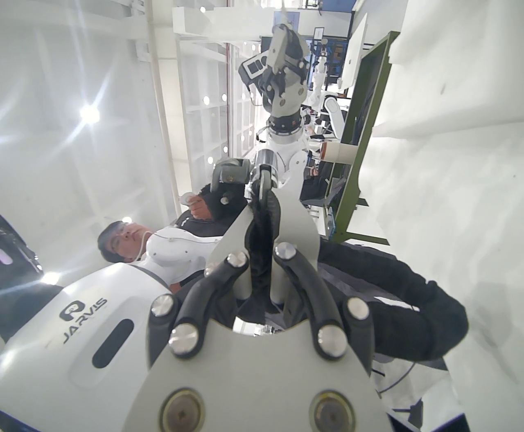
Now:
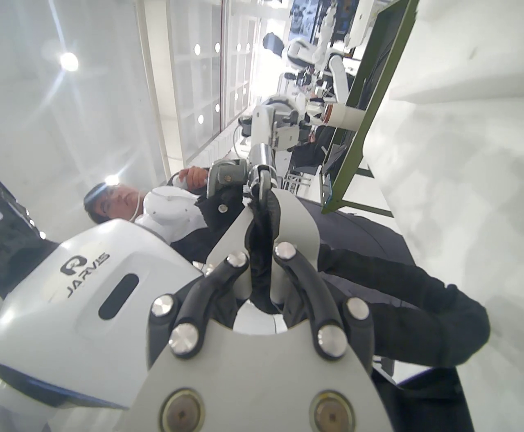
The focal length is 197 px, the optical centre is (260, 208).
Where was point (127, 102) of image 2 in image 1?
[142, 149]
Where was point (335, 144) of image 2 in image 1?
[335, 178]
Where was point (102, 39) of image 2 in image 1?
[121, 95]
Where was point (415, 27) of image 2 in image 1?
[392, 69]
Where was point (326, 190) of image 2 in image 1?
[331, 221]
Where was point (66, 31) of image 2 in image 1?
[88, 88]
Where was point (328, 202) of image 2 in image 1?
[333, 235]
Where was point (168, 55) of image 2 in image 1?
[179, 106]
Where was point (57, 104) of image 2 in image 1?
[78, 152]
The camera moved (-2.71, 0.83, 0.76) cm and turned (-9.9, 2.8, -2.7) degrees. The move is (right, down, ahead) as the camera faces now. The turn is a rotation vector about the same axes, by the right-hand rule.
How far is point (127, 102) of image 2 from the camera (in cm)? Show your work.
Match in image 1: (142, 149)
Lens distortion: too large to triangulate
Depth by eye ≈ 407.0 cm
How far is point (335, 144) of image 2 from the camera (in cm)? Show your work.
Match in image 1: (335, 178)
Lens distortion: small
Without the rotation = (335, 178) rotated by (9.9, -2.8, 2.7) degrees = (329, 146)
Shift in x = 329 - 335 = -6 px, too small to triangulate
Depth by eye ≈ 93.7 cm
